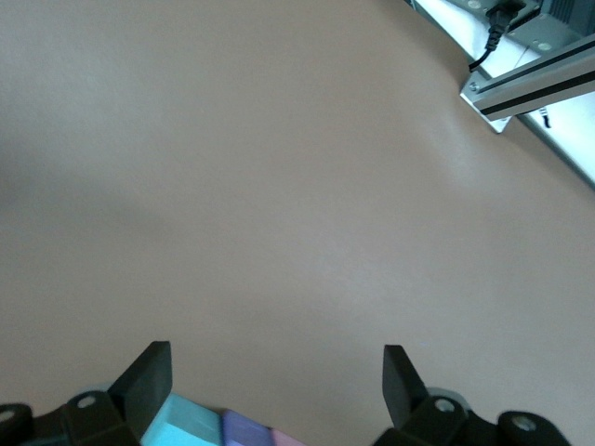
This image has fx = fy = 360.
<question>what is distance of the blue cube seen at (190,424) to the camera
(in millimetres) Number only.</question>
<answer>361</answer>
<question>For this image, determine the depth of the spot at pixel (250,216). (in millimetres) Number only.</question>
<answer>409</answer>
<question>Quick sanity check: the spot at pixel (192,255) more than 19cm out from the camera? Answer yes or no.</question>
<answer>yes</answer>
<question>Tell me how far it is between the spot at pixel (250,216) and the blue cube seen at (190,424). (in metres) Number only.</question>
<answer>0.224</answer>
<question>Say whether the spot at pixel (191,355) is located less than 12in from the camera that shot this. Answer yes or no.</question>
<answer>no</answer>
